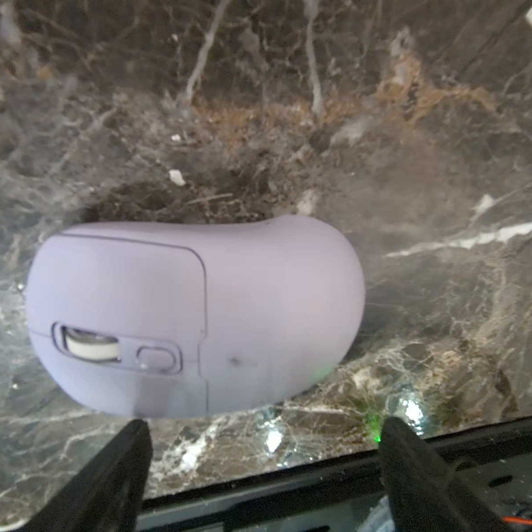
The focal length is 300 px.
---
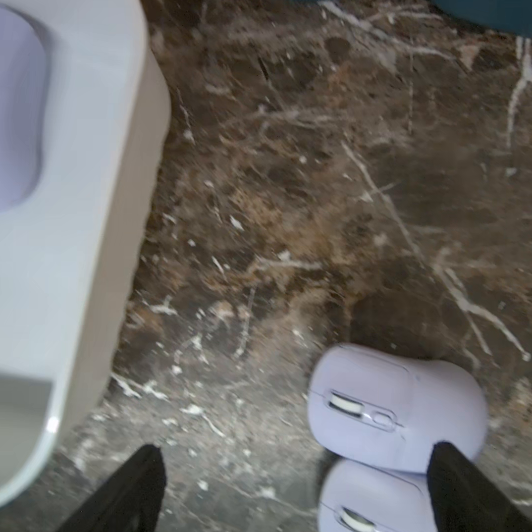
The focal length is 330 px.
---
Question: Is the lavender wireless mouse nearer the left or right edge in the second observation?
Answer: Right.

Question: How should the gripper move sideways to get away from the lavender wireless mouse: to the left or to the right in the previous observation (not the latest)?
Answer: Right.

